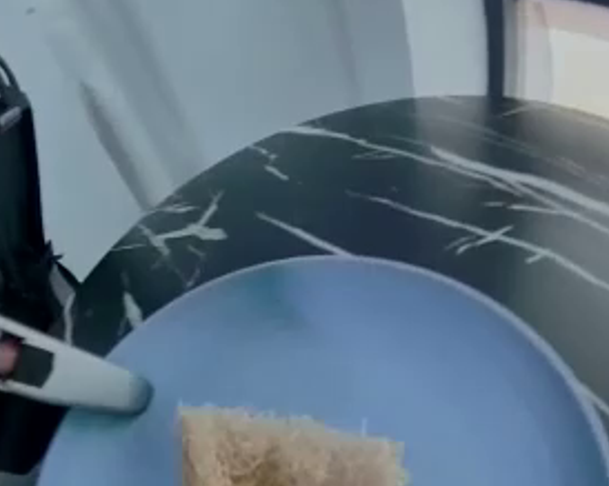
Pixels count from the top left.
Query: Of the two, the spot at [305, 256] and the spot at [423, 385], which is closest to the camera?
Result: the spot at [423, 385]
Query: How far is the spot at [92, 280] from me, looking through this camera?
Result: 0.300 meters
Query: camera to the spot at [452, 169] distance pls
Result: 0.316 meters
